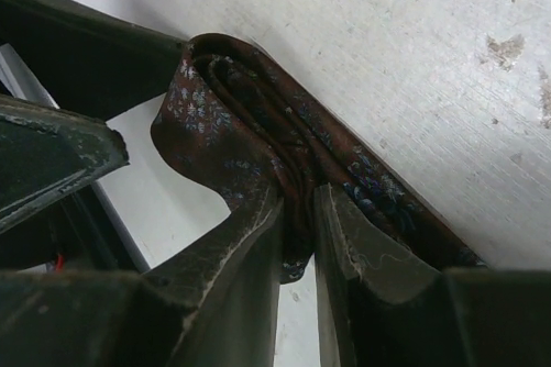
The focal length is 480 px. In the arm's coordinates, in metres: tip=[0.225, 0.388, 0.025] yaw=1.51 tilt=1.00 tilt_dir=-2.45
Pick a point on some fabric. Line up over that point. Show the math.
Fabric: at (244, 131)
Going straight down, the gripper lands at: (298, 191)
Offset right in the picture: about -0.018 m
Offset up in the picture: about 0.017 m
Picture right, in the arm's axes = (cos(yaw), sin(yaw)) = (cos(1.51), sin(1.51)) = (0.061, 0.998)
Picture up, in the arm's axes = (-sin(yaw), cos(yaw)) = (-0.998, 0.061)
Move = offset right * picture right + offset up * picture up = -0.018 * (0.061, 0.998) + 0.017 * (-0.998, 0.061) = (-0.018, -0.017) m
Goal = tip + move = (0.225, 0.388) + (-0.018, -0.017) = (0.207, 0.371) m
Length of the move = sqrt((-0.018)^2 + (-0.017)^2) = 0.025 m
Lined up before the move (within 0.02 m)? 0.025 >= 0.02, so no
